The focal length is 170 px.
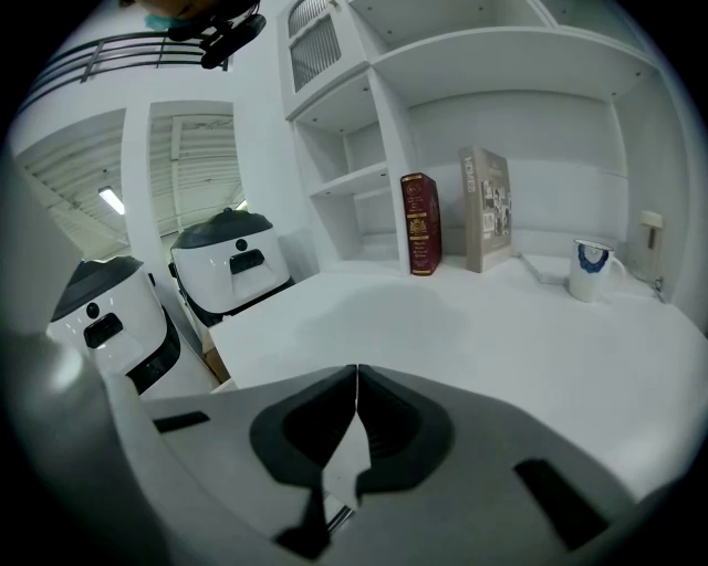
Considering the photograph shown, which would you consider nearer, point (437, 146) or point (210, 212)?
point (437, 146)

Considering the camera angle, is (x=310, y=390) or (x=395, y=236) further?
(x=395, y=236)

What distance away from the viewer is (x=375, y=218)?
631mm

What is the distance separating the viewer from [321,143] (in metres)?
0.47

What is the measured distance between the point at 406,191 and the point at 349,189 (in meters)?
0.24

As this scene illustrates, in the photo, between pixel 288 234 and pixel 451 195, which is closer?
pixel 451 195

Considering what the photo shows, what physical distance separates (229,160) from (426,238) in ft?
12.56

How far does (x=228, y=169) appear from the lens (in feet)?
8.29

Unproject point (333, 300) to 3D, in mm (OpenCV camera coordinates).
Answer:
(-50, 38, 345)

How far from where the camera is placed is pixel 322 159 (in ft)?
1.59

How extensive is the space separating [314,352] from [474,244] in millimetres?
384

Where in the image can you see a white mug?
(587, 269)

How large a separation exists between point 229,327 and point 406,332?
0.35 m

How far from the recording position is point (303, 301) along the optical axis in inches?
14.25

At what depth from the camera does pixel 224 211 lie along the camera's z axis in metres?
0.61

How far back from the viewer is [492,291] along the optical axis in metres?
0.26

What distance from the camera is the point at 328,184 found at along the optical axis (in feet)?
1.36

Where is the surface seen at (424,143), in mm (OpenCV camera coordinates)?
(215, -448, 425)

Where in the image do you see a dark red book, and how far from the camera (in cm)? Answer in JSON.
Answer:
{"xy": [422, 223], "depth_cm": 33.6}
